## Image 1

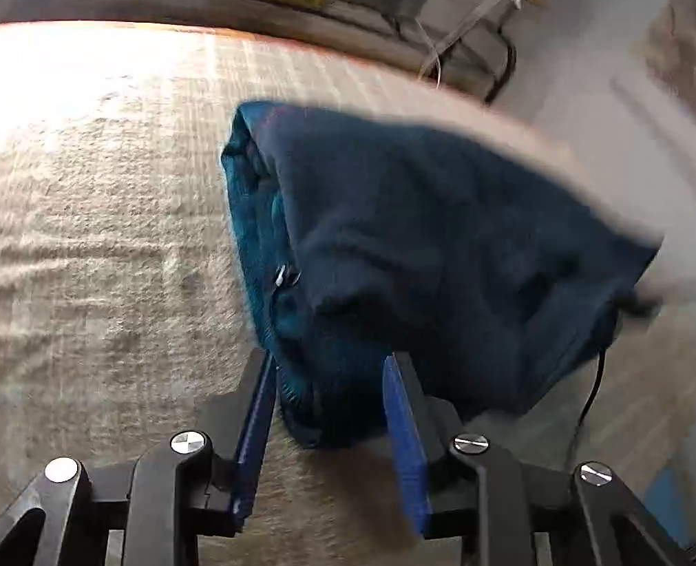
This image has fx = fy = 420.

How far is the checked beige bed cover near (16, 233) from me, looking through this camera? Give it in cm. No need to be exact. 20 centimetres
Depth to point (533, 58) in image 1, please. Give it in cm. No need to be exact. 144 centimetres
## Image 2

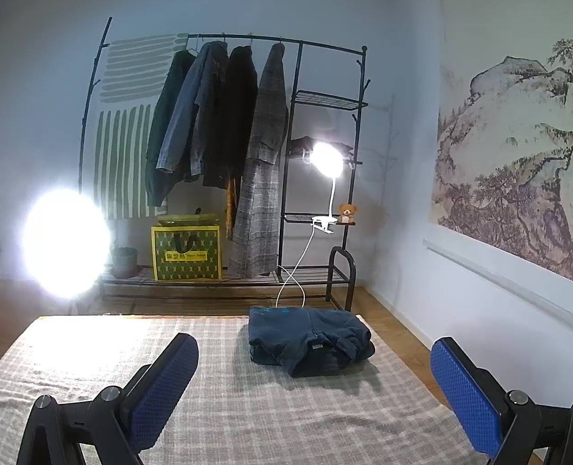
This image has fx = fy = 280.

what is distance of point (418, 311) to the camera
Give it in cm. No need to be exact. 132 centimetres
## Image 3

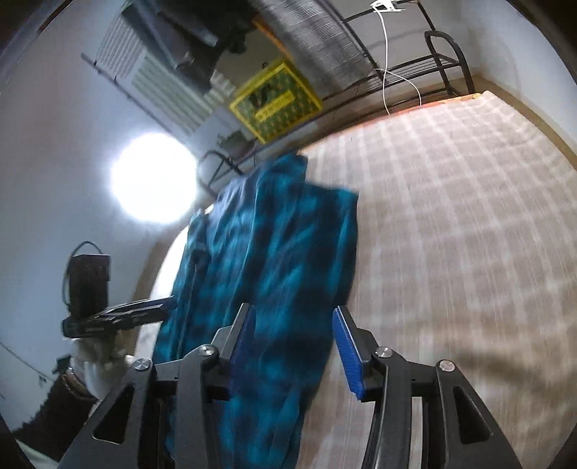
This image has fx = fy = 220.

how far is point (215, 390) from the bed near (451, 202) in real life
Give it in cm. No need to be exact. 26 centimetres
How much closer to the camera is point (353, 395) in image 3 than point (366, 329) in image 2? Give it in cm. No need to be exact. 49 centimetres
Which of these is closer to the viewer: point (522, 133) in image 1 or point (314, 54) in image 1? Point (314, 54) in image 1
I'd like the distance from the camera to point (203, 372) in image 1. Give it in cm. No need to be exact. 22 centimetres
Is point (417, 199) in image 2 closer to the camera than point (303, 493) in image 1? No
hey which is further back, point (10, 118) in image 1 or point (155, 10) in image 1 Point (155, 10) in image 1
